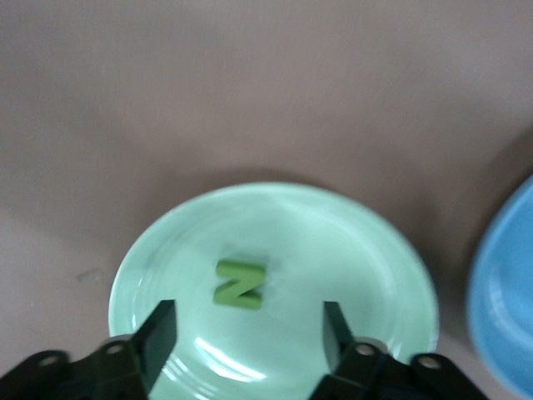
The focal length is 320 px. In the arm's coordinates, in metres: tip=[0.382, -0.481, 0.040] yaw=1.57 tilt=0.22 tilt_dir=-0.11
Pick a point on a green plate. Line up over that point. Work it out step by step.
Green plate: pixel (322, 247)
Where the gripper would land: (253, 285)
Offset right in the image ≈ 0.042 m
Offset up in the image ≈ 0.022 m
Image right, in the arm's axes = (cos(yaw), sin(yaw)) = (cos(1.57), sin(1.57)) = (0.001, 1.000)
Image up, in the arm's axes = (-sin(yaw), cos(yaw)) = (-1.000, 0.001)
Move = offset right × image right + offset up × image up = 0.042 × (0.001, 1.000) + 0.022 × (-1.000, 0.001) = (-0.022, 0.042) m
New position = tip + move = (0.382, -0.481) + (-0.022, 0.042) = (0.360, -0.439) m
Distance to move = √((-0.022)² + 0.042²) = 0.047 m
Lined up before moving (within 0.02 m)? 0.047 ≥ 0.02, so no
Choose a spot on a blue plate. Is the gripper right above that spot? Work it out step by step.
Blue plate: pixel (500, 292)
Where the gripper would land: (253, 285)
Offset right in the image ≈ 0.154 m
Offset up in the image ≈ -0.008 m
Image right, in the arm's axes = (cos(yaw), sin(yaw)) = (cos(1.57), sin(1.57)) = (0.001, 1.000)
Image up, in the arm's axes = (-sin(yaw), cos(yaw)) = (-1.000, 0.001)
Move = offset right × image right + offset up × image up = 0.154 × (0.001, 1.000) + (-0.008) × (-1.000, 0.001) = (0.008, 0.154) m
New position = tip + move = (0.382, -0.481) + (0.008, 0.154) = (0.390, -0.327) m
Distance to move = √(0.008² + 0.154²) = 0.154 m
Lined up (within 0.02 m)? 0.154 ≥ 0.02, so no
